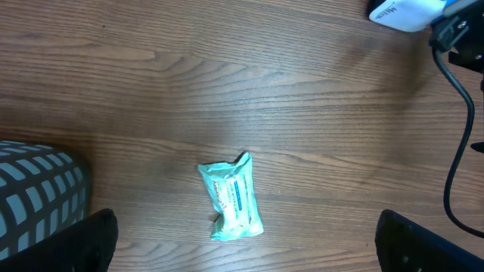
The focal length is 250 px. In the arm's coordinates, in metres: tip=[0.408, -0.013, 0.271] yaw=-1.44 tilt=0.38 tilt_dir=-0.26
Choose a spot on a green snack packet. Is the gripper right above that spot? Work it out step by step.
Green snack packet: pixel (228, 177)
Where the gripper would land: (214, 139)
Gap right in the image: about 0.019 m
Gap up in the image: about -0.051 m
Image right, in the arm's axes = (cos(yaw), sin(yaw)) = (cos(-1.44), sin(-1.44)) = (0.130, -0.991)
Image up, in the arm's axes = (-sin(yaw), cos(yaw)) = (0.991, 0.130)
Move = gap right * image right + gap up * image up = 0.019 * (0.130, -0.991) + (-0.051) * (0.991, 0.130) = (-0.048, -0.025) m
Goal = tip + move = (0.408, -0.013) + (-0.048, -0.025) = (0.360, -0.038) m
Length of the move = sqrt((-0.048)^2 + (-0.025)^2) = 0.054 m
Lined up (within 0.02 m)? 0.054 >= 0.02, so no
